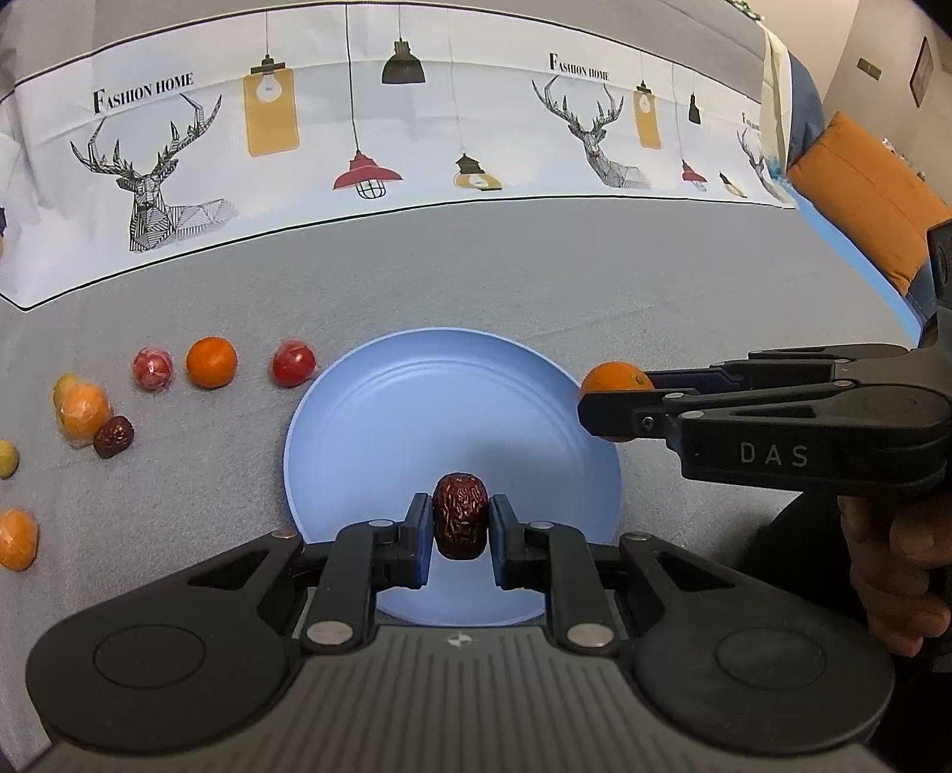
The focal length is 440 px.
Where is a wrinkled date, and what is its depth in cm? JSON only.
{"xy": [460, 515], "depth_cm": 13.6}
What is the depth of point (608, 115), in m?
0.59
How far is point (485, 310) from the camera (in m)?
0.37
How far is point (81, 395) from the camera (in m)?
0.21
